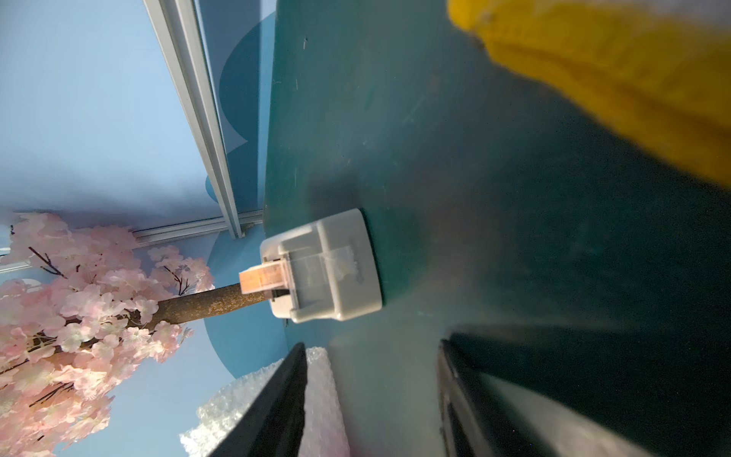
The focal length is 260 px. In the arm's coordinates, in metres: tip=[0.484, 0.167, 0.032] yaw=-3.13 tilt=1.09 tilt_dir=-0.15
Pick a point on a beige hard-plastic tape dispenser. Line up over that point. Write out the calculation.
Beige hard-plastic tape dispenser: pixel (328, 269)
Going straight down, the gripper lands at: (423, 346)
Gap right in the picture ≈ -0.038 m
Gap up in the picture ≈ 0.020 m
Picture right, in the arm's axes = (cos(yaw), sin(yaw)) = (cos(-3.13), sin(-3.13)) = (-1.000, -0.012)
Picture up, in the arm's axes = (-sin(yaw), cos(yaw)) = (0.012, -1.000)
Move = gap right × picture right + gap up × picture up = -0.038 × (-1.000, -0.012) + 0.020 × (0.012, -1.000) = (0.038, -0.020) m
Goal = tip + move = (0.484, 0.167) + (0.038, -0.020) = (0.522, 0.147) m
Length of the move = √(0.038² + (-0.020)²) = 0.043 m
Lined up to begin with (within 0.02 m)? 0.043 ≥ 0.02, so no
